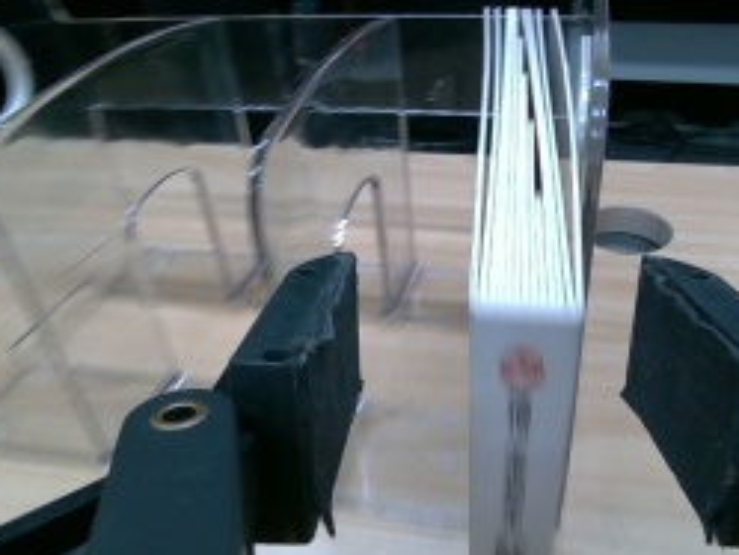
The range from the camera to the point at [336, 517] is 218 millimeters.
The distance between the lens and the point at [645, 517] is 200 millimeters.
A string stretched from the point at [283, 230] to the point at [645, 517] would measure 146 millimeters.
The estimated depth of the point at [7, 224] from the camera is 193 millimeters.
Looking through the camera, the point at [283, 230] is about 173 millimeters away.
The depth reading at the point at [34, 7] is 296 millimeters.
